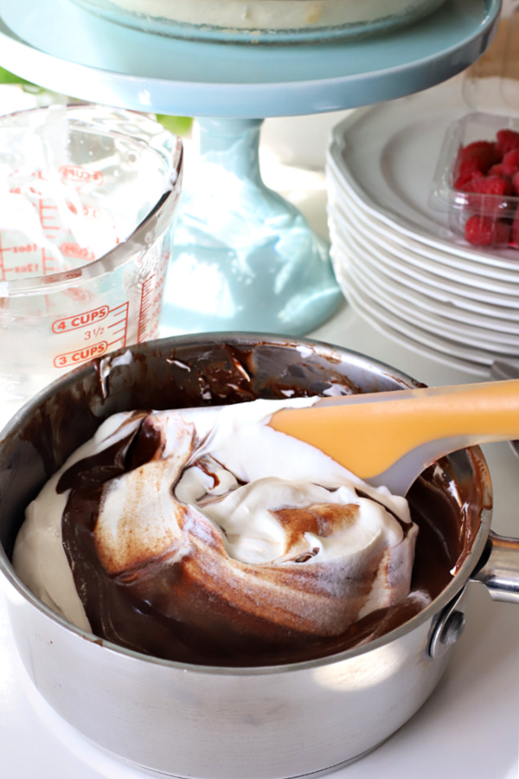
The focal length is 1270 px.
the chocolate and cream swirl at pixel (214, 537) length estimate	14.5 centimetres
nearer the camera, the chocolate and cream swirl at pixel (214, 537) or the cake stand base at pixel (242, 247)	the chocolate and cream swirl
